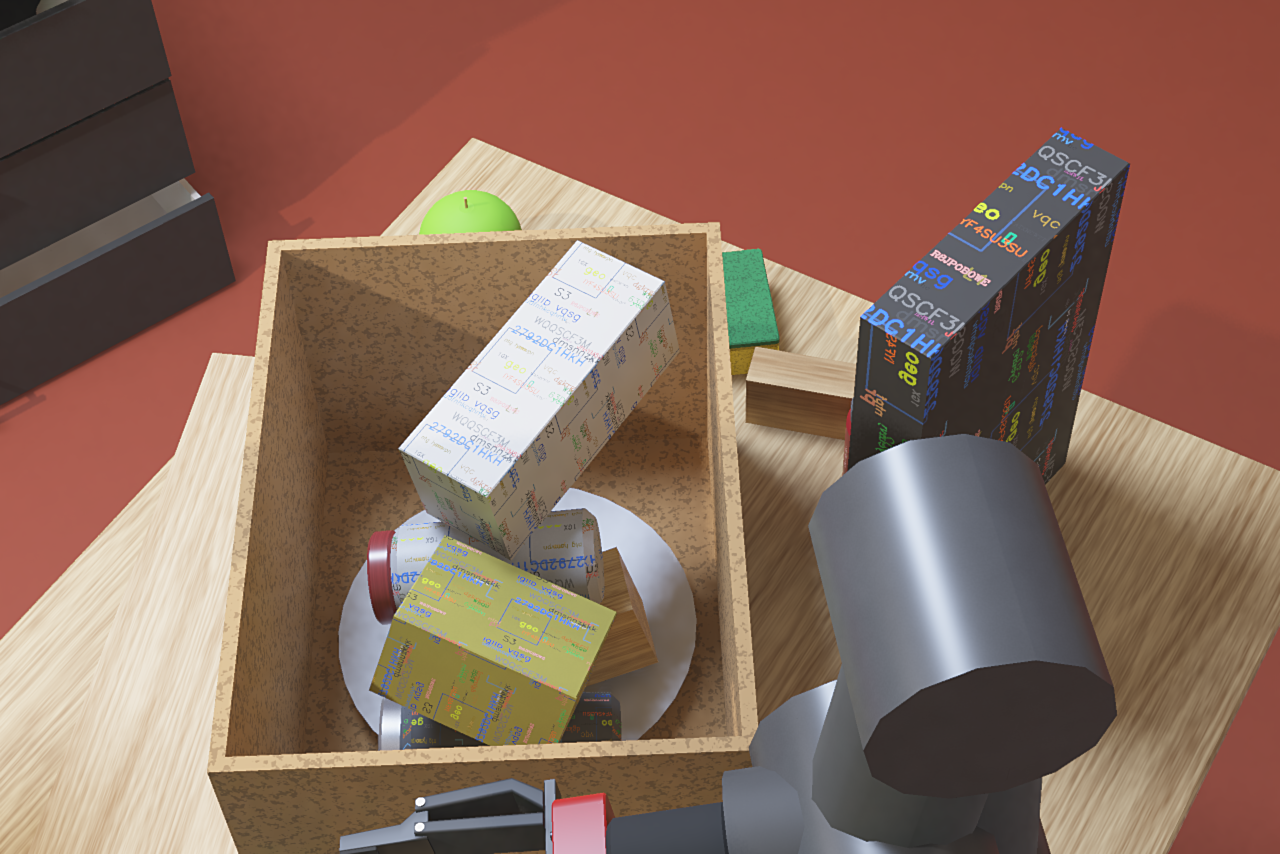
How far is the surface at (336, 317) to the block at (799, 392)?
[A] 67 centimeters
[B] 34 centimeters
[B] 34 centimeters
How far is the box at (542, 399) to the surface at (394, 145)?
[A] 160 centimeters
[B] 266 centimeters
[A] 160 centimeters
How far is the surface at (246, 682) to the surface at (697, 822)?
[A] 58 centimeters
[B] 33 centimeters
[B] 33 centimeters
How far is the surface at (769, 717) to the surface at (501, 673)?
[A] 23 centimeters
[B] 46 centimeters
[A] 23 centimeters
Can you tell me which is farther away, the block at (799, 392) or the box at (542, 399)?
[A] the box
[B] the block
[B] the block
